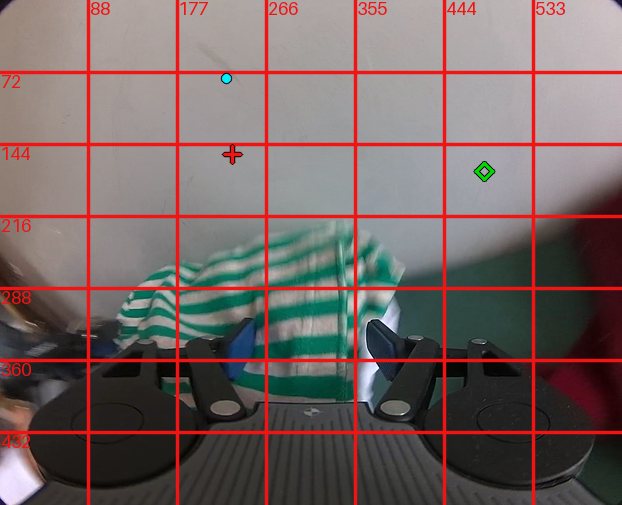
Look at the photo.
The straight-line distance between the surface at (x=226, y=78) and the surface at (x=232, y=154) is 6.0 cm.
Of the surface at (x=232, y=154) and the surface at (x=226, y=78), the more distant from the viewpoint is the surface at (x=232, y=154).
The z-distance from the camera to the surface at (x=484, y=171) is 16.4 cm.
